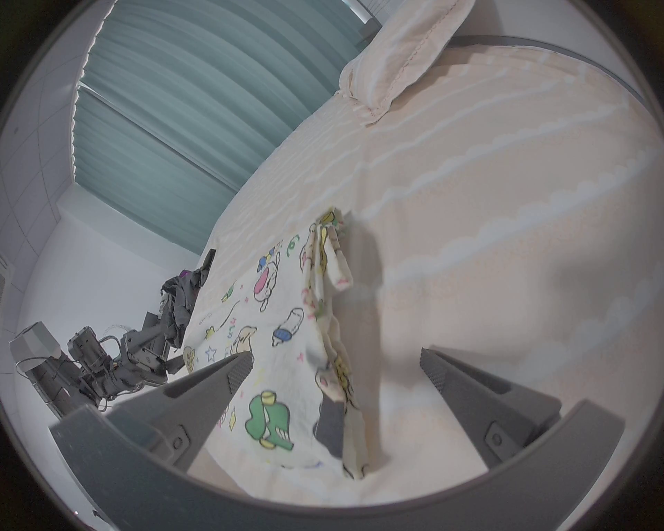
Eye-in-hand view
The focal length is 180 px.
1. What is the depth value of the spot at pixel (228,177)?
around 1473mm
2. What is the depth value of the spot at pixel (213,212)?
around 1796mm
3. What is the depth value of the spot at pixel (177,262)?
around 2143mm
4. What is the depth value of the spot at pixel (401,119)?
around 203mm
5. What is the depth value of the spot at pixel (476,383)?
around 46mm
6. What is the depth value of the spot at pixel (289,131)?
around 1193mm
